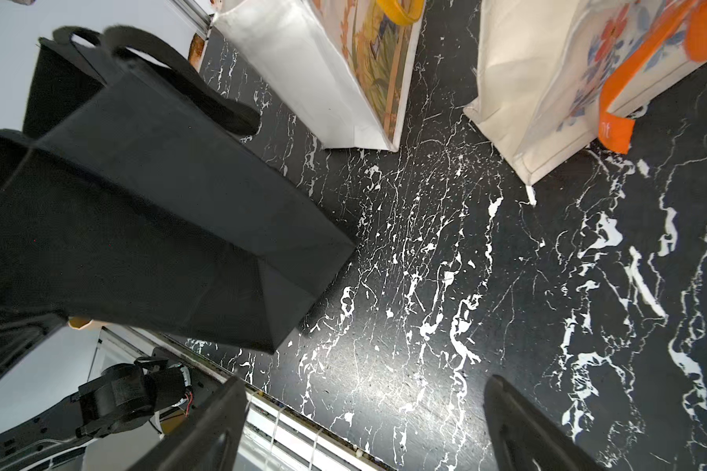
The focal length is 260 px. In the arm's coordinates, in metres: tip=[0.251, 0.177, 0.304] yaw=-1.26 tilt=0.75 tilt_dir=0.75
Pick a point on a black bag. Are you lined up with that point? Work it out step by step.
Black bag: pixel (163, 204)
Where the gripper would land if lowered vertically: (446, 321)
Offset right in the picture ≈ -0.199 m
Offset up in the picture ≈ 0.099 m
Picture right, in the arm's axes = (cos(yaw), sin(yaw)) = (cos(-1.26), sin(-1.26)) = (0.306, -0.952)
Picture up, in the arm's axes = (-sin(yaw), cos(yaw)) = (0.952, 0.306)
Move = offset right × picture right + offset up × picture up = -0.199 × (0.306, -0.952) + 0.099 × (0.952, 0.306) = (0.033, 0.220) m
Goal = tip + move = (0.251, 0.177) + (0.033, 0.220) = (0.284, 0.397) m
Length of the move = √(0.033² + 0.220²) = 0.222 m
Lined up (within 0.02 m)? 0.222 ≥ 0.02, so no
